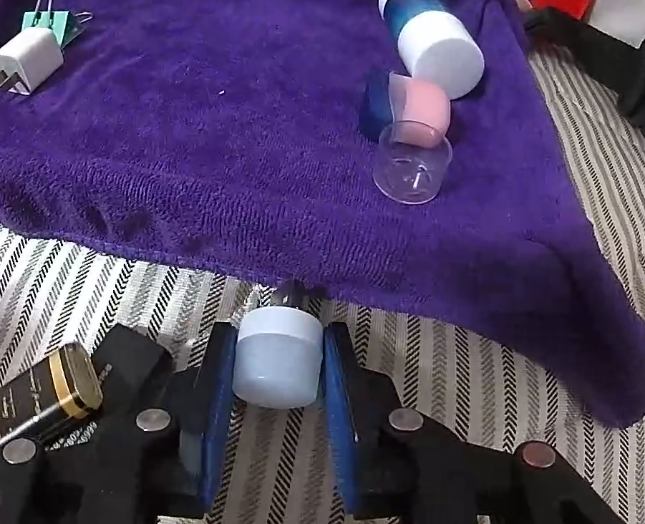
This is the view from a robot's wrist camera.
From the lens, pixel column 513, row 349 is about 13.4 cm away.
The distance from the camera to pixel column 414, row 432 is 7.7 cm.
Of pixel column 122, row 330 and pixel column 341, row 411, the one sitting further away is pixel column 122, row 330.
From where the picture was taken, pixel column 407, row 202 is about 15.9 cm away.
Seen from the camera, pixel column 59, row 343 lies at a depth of 12.3 cm.
